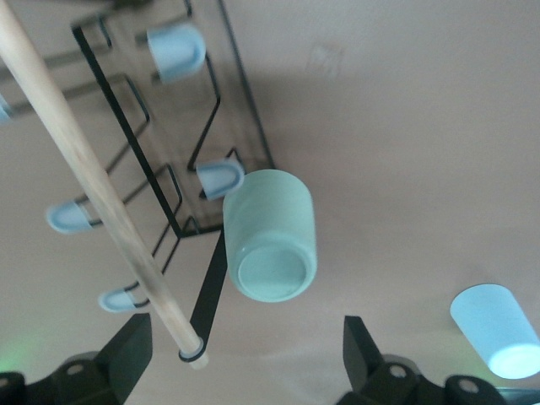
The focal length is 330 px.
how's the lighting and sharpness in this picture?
dim and a bit soft
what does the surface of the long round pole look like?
it's smooth and pale with a light wood look.
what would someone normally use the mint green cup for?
it's normally used for holding drinks.
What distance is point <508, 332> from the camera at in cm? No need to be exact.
Approx. 35 centimetres.
